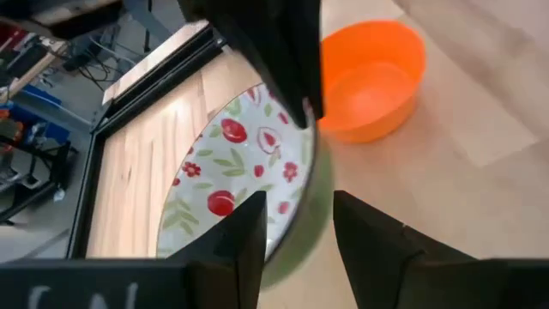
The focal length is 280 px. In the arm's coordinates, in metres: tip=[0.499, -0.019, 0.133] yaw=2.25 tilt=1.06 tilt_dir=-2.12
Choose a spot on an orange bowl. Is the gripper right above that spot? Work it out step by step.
Orange bowl: at (374, 51)
Going straight down, the gripper lands at: (382, 272)
Gap right in the image ≈ 0.041 m (measured parallel to the ground, though from here the point appears left of the landing spot)
Gap up in the image ≈ 0.198 m
Image right, in the arm's axes = (cos(yaw), sin(yaw)) = (cos(2.25), sin(2.25)) = (-0.628, 0.778)
Image up, in the arm's axes = (-sin(yaw), cos(yaw)) = (-0.778, -0.628)
Move = gap right · image right + gap up · image up = 0.041 · (-0.628, 0.778) + 0.198 · (-0.778, -0.628) = (-0.180, -0.092) m
Target = tip + move = (0.499, -0.019) + (-0.180, -0.092) = (0.319, -0.111) m
Distance to move = √((-0.180)² + (-0.092)²) = 0.202 m
Lined up (within 0.02 m)? 0.202 ≥ 0.02, so no
